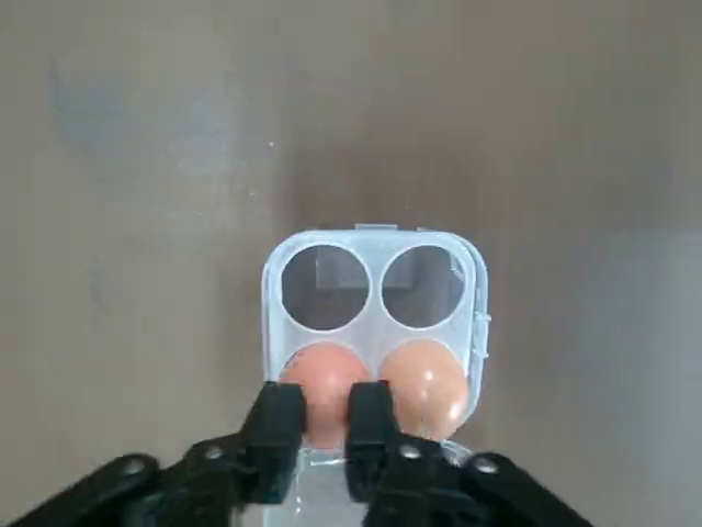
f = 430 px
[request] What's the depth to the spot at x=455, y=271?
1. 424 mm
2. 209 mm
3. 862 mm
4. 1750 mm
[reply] 2.
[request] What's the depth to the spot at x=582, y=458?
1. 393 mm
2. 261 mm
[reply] 2.
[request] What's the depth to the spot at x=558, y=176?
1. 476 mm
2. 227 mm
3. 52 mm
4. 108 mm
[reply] 2.
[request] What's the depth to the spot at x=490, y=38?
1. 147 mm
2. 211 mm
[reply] 2.
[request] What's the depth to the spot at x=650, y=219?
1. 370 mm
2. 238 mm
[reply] 2.
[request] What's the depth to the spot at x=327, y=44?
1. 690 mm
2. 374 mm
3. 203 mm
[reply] 3.
